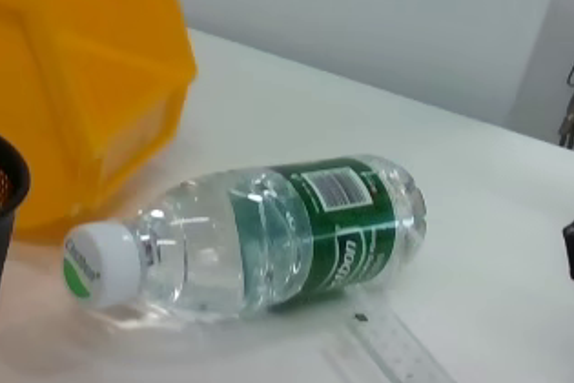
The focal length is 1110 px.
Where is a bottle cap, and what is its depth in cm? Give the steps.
Location: (101, 250)
Edge pixels: (102, 223), (102, 307)
Size in the image = 307 - 223 = 84 px
Actual size: about 3.1 cm
Depth = focal length * actual size / size in the image = 1110 * 3.1 / 84 = 41.0 cm
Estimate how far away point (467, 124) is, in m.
0.787
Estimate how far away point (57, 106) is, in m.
0.442
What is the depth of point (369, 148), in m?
0.692
